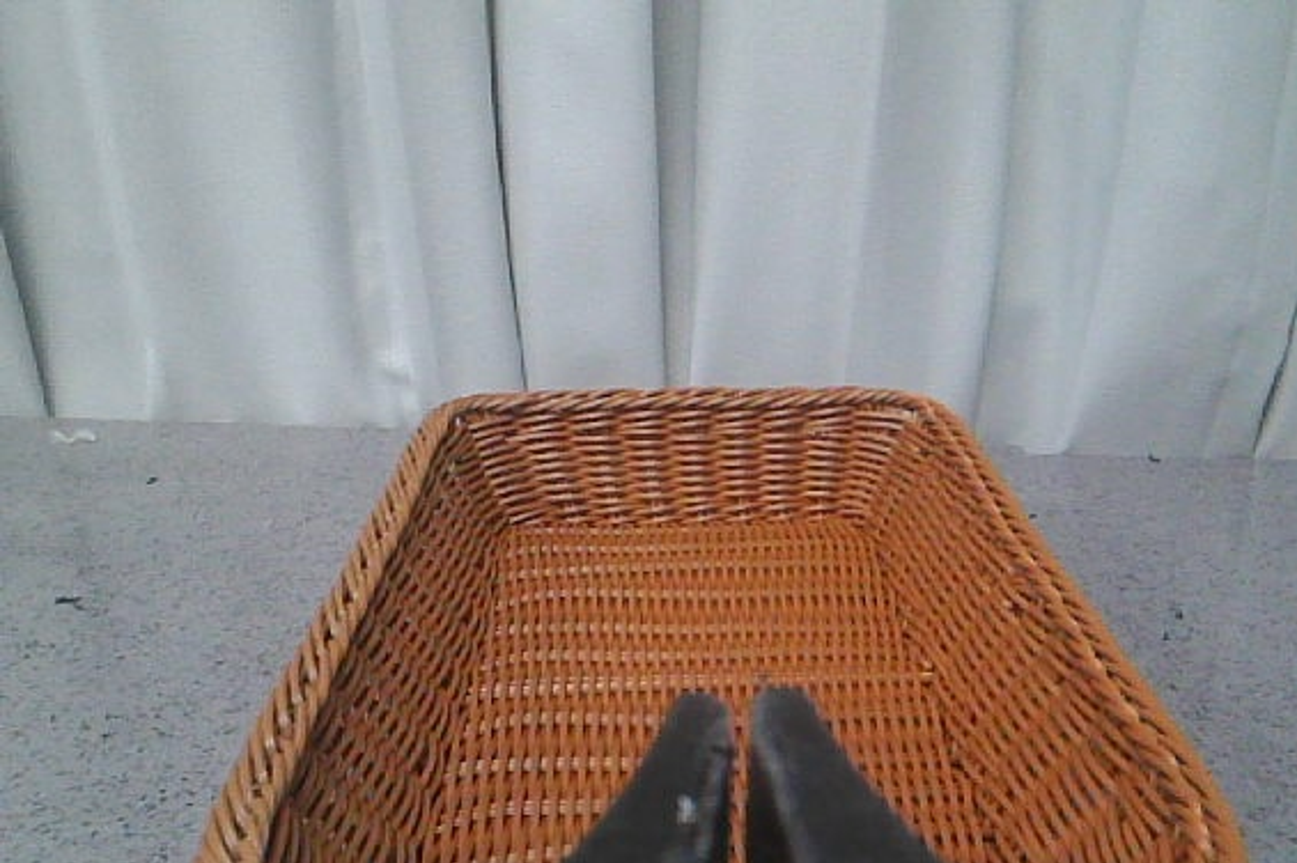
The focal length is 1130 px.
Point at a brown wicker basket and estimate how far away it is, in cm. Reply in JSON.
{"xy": [575, 561], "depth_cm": 49.3}
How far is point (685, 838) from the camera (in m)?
0.079
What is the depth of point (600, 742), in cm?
37.7
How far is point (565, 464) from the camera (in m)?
0.529
